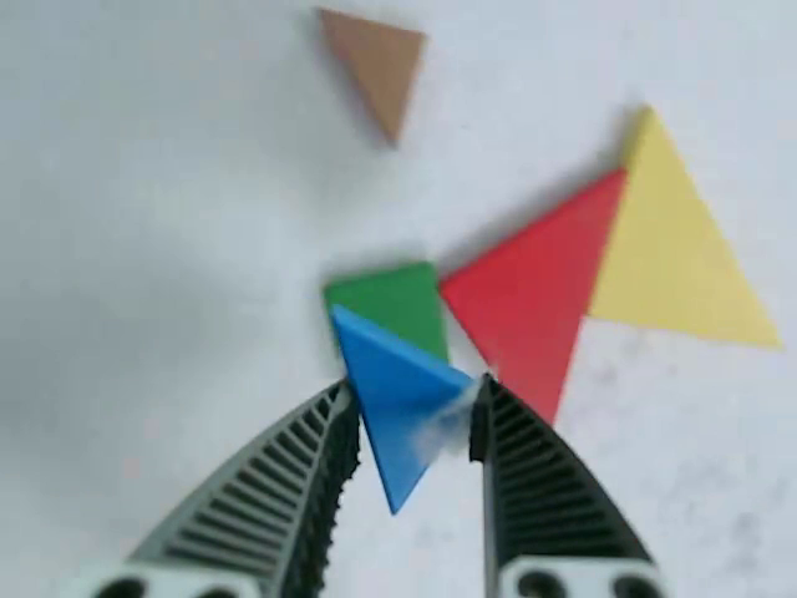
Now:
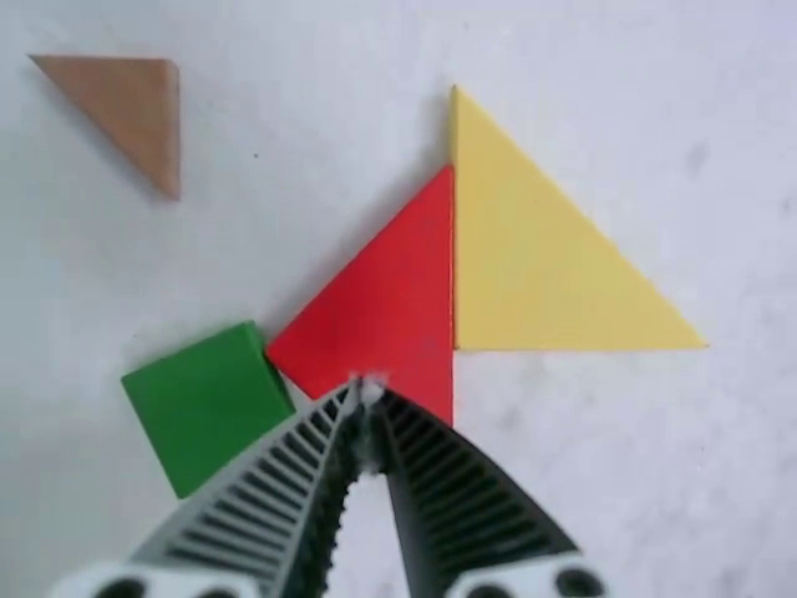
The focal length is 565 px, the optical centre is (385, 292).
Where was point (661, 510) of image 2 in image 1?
[702, 466]
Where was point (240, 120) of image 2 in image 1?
[461, 94]
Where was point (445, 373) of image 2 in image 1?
[575, 331]
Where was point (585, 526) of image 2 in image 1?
[642, 466]
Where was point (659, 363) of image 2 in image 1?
[735, 357]
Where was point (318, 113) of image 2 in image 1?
[525, 102]
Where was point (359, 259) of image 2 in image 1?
[534, 230]
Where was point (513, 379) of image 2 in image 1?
[621, 346]
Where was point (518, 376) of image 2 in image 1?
[625, 345]
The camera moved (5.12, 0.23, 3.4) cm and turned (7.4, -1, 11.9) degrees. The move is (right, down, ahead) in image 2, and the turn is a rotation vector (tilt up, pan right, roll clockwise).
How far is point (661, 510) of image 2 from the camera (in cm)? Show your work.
Same point in image 1: (702, 466)
Lens distortion: small
Without the rotation = (702, 466) rotated by (-7.4, 1, -11.9) degrees = (767, 476)
Shift in x = 767 - 661 = 106 px
Pixels from centre = 767 - 385 = 382 px
Depth = (focal length × move right - pixels from centre × move ahead) / shift = (565 × 5.12 - 382 × 3.4) / 106 = (2892.8 - 1298.8) / 106 = 1594 / 106 = 15.0 cm
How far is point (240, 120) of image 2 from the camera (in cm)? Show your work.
Same point in image 1: (461, 94)
Lens distortion: small
Without the rotation = (461, 94) rotated by (-7.4, 1, -11.9) degrees = (434, 160)
Shift in x = 434 - 240 = 194 px
Pixels from centre = 434 - 385 = 49 px
Depth = (focal length × move right - pixels from centre × move ahead) / shift = (565 × 5.12 - 49 × 3.4) / 194 = (2892.8 - 166.6) / 194 = 2726.2 / 194 = 14.1 cm
